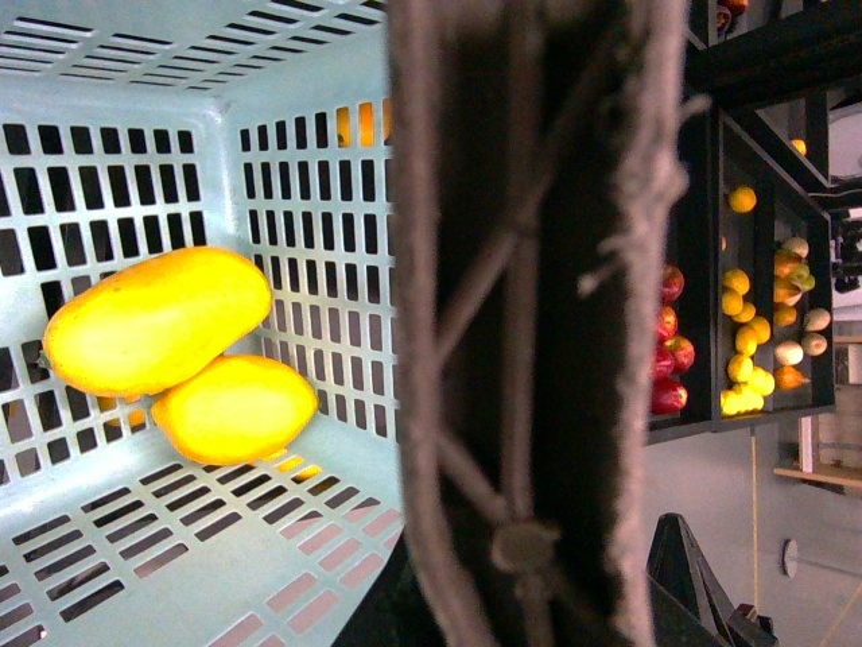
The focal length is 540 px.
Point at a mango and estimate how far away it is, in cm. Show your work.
Position in the image: (148, 326)
Endpoints: (131, 267), (187, 379)
Size in pixels = √((187 - 131)² + (379 - 267)²) = 125 px
Physical size ≈ 6.1 cm
Depth = focal length × physical size / size in pixels = 540 × 6.1 / 125 = 26.4 cm
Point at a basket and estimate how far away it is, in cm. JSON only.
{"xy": [169, 124], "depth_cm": 29.3}
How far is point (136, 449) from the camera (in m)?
0.303
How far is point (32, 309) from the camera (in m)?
0.256
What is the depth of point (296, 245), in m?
0.301
